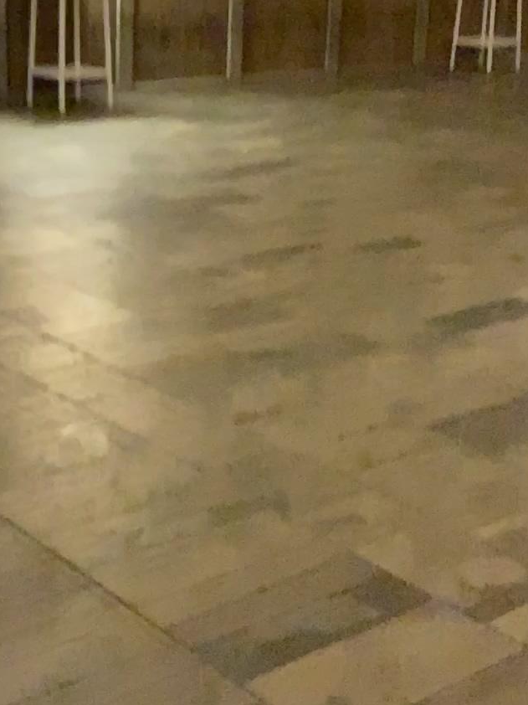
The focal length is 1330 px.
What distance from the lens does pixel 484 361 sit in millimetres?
4779

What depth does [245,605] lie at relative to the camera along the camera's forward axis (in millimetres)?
3126

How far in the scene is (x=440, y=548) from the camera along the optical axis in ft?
11.3

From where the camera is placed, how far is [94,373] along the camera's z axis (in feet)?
14.8

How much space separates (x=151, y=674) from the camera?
2.83 meters

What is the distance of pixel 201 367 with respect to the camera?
4609mm
